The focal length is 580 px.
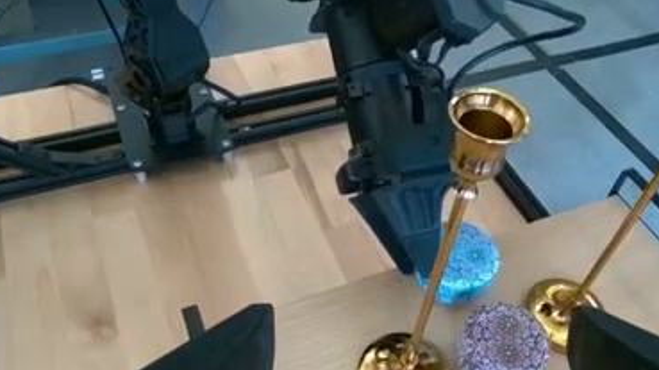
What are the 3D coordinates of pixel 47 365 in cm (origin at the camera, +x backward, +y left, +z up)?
(-55.3, 26.4, -17.0)

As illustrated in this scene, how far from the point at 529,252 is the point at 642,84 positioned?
2.22 m

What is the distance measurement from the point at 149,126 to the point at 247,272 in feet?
0.76

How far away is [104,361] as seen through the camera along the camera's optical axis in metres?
0.56

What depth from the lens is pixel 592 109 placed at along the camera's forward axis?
2210 mm

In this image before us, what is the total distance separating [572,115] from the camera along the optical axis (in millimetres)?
2178

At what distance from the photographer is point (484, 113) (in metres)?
0.24

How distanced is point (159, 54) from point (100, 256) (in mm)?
225

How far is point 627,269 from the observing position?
47.3 cm

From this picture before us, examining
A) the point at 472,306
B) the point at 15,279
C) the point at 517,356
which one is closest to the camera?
the point at 517,356

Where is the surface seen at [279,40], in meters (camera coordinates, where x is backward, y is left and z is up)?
(-2.408, 0.194, 0.576)

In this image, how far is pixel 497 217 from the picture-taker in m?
0.70

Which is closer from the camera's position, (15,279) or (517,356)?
(517,356)

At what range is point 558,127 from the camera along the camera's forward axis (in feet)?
6.97

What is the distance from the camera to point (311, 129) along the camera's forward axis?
2.608 ft

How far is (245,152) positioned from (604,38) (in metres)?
2.32

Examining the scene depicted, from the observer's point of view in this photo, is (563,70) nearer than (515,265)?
No

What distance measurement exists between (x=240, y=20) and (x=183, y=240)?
1984 millimetres

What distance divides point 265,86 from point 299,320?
0.48 m

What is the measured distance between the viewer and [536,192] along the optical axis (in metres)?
1.89

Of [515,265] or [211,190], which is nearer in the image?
[515,265]

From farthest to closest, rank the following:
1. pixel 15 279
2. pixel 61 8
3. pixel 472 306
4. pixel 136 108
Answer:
pixel 61 8 > pixel 136 108 > pixel 15 279 > pixel 472 306

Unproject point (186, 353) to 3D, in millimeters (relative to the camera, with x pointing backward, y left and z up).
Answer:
(-83, 20, -24)
